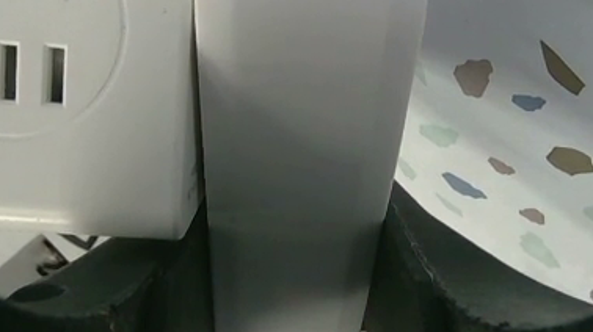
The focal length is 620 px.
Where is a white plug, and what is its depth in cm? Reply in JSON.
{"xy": [309, 146], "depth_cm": 9.7}
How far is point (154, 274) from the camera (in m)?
0.08
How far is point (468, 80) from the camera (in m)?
0.20
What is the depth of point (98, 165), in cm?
9.1
